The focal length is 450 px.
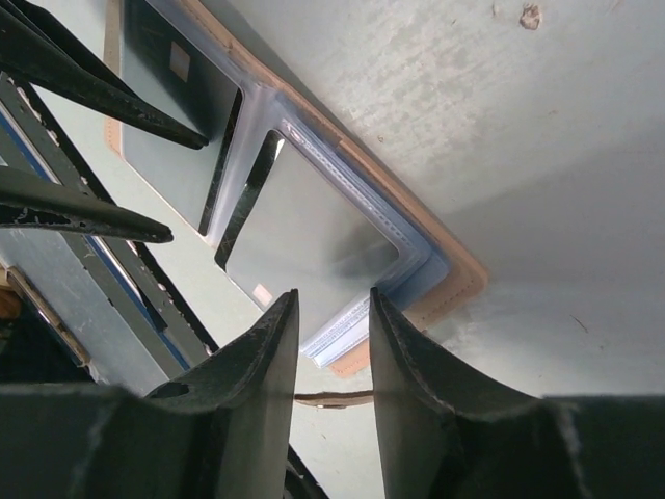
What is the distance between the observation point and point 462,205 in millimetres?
117

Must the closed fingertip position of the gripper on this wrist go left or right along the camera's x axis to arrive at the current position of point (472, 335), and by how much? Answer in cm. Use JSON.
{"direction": "right", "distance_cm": 4.3}

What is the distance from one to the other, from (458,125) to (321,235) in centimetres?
6.2

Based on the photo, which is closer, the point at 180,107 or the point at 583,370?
the point at 583,370

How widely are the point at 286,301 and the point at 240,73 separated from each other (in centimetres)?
7.0

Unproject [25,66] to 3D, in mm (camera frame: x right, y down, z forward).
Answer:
(-79, -47, 116)

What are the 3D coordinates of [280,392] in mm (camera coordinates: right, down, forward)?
(-12, 32, 99)

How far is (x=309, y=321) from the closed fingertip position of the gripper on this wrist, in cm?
3.9

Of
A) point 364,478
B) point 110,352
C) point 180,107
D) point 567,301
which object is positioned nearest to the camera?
point 567,301

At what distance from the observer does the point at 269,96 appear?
0.432 feet

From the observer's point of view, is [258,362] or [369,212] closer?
[258,362]

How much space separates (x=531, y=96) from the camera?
3.62 inches

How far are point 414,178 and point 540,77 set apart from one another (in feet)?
0.135

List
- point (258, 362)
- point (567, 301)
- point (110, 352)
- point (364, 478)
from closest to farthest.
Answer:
1. point (258, 362)
2. point (567, 301)
3. point (364, 478)
4. point (110, 352)

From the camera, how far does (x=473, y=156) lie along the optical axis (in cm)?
10.7

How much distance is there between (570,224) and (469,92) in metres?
0.038

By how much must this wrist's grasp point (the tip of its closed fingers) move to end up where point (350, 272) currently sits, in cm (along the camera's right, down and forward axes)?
(0.6, -0.9, 0.5)

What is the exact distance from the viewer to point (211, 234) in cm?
19.7

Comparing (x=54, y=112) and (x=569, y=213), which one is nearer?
(x=569, y=213)

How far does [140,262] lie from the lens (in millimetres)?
290

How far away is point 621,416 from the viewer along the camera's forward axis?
0.104ft

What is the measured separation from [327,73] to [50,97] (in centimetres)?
20.3

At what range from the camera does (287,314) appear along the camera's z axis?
0.121 meters

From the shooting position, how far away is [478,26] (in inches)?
3.59

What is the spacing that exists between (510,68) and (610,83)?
0.74 inches

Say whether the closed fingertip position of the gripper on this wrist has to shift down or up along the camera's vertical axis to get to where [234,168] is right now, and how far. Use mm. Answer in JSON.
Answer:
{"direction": "up", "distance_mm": 45}

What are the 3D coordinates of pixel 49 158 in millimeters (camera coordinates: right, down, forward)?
(-188, -60, 298)
